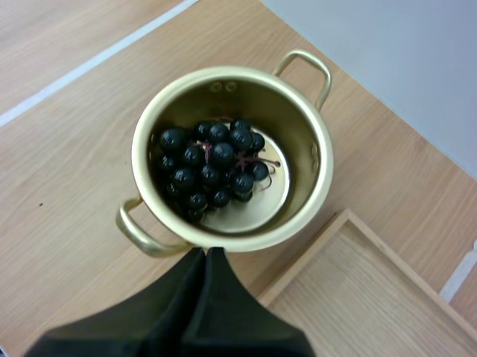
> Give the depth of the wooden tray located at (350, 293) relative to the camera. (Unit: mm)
Roughly 268 millimeters
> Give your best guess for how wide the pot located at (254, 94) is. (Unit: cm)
Roughly 16.2 centimeters
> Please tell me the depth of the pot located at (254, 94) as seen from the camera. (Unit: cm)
Roughly 27.3 centimeters
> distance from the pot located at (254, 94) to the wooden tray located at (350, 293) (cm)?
Roughly 20.8 centimeters
